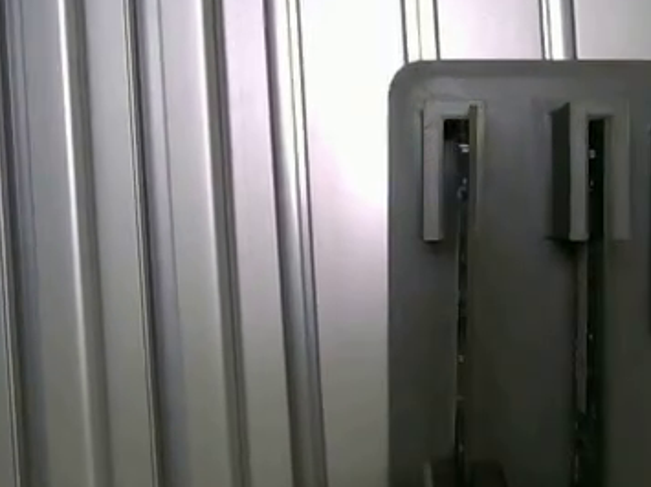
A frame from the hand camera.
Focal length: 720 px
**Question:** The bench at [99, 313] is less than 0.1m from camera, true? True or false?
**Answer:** false

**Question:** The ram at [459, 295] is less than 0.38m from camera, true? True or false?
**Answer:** true

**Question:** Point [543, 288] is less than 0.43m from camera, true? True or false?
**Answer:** true

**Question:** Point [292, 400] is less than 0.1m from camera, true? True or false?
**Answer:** false

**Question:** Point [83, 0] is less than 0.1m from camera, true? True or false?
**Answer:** false

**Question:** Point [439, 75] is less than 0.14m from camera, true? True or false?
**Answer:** false

